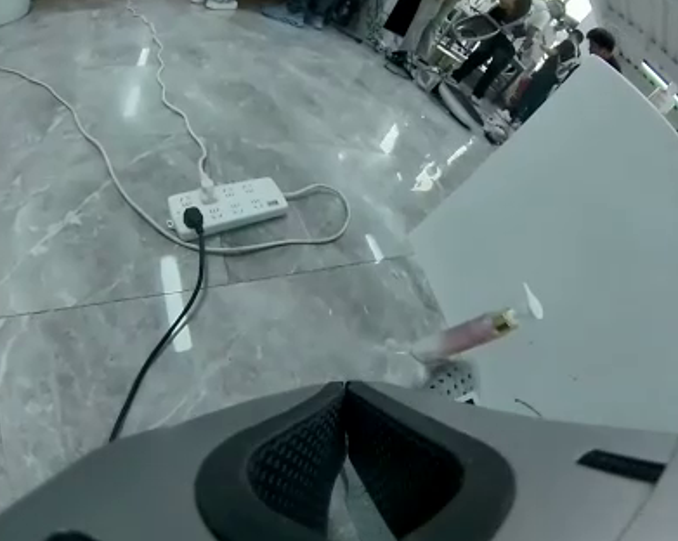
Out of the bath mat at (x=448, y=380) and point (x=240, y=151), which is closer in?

bath mat at (x=448, y=380)

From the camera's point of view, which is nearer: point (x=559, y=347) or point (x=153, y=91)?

point (x=559, y=347)

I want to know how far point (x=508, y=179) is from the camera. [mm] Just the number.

425

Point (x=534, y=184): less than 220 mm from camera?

no

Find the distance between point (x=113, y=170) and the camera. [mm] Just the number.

405

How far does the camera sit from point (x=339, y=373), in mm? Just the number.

430

